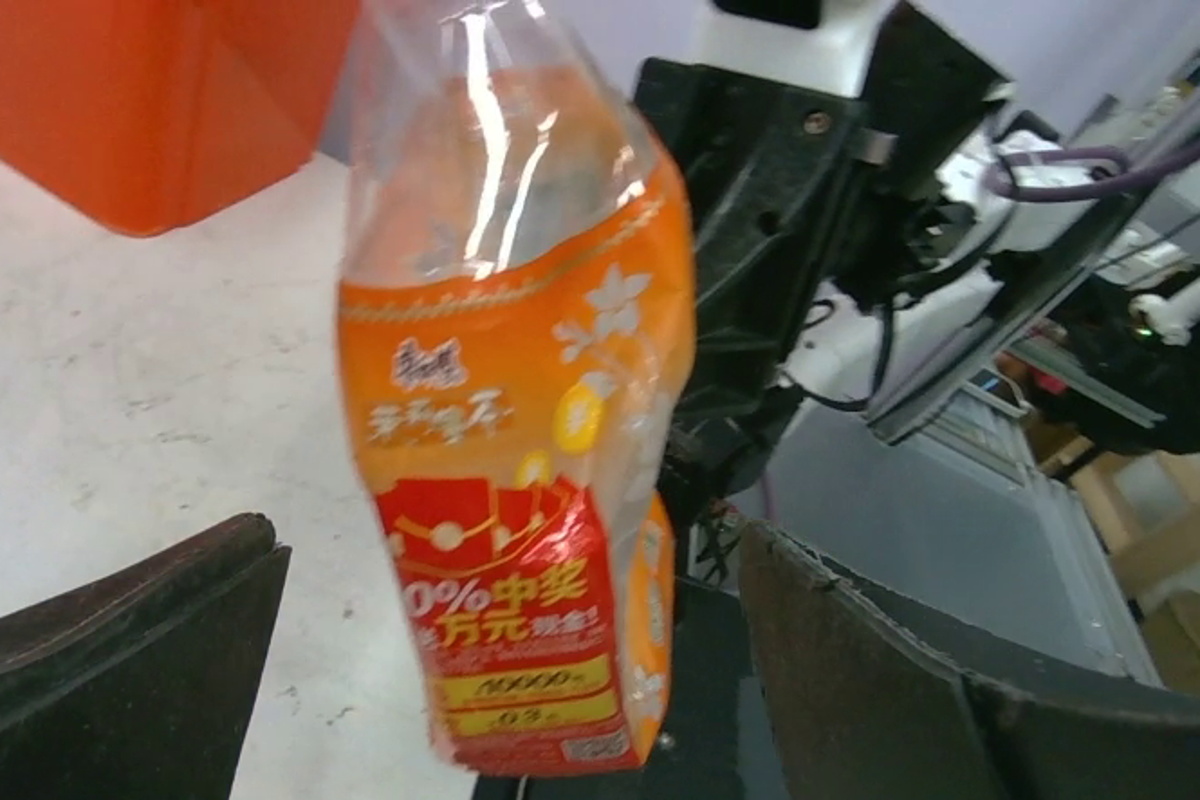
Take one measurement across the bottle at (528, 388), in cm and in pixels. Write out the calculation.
Real span ≈ 5.4 cm
Edges: (343, 388), (683, 388)
Span in pixels = 683 − 343 = 340 px
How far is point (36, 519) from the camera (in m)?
0.403
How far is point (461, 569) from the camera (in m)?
0.124
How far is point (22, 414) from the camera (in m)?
0.437
